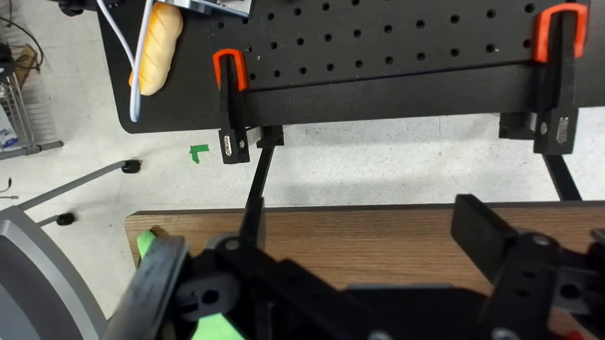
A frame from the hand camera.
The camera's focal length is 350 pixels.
camera-to-point (496, 188) distance = 95.4 cm
farther from camera (point (71, 28) vs point (538, 80)) = Point (71, 28)
Distance (point (496, 188), point (71, 28)) = 146.2 cm
